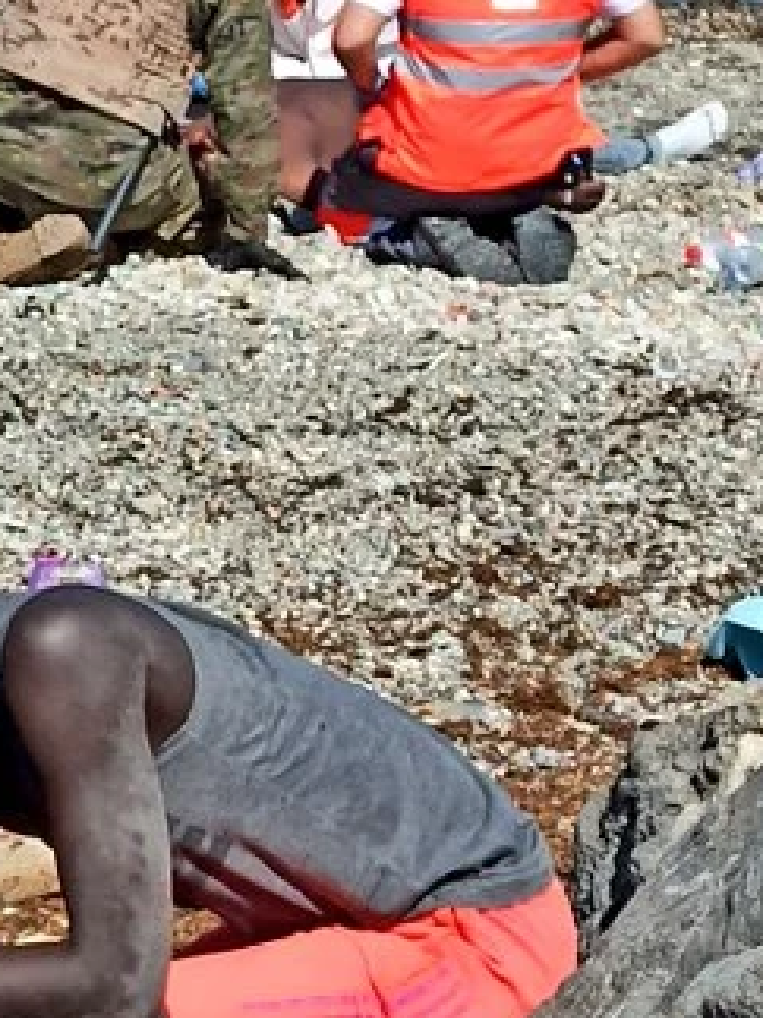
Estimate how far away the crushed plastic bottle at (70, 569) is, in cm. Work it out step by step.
Endpoints: (24, 582), (105, 577)
Actual size: about 22.0 cm
Size in the image = sqrt((105 - 24)^2 + (582 - 577)^2) = 81 px
Focal length: about 2640 px
Depth = focal length * actual size / size in the image = 2640 * 22.0 / 81 = 717.0 cm
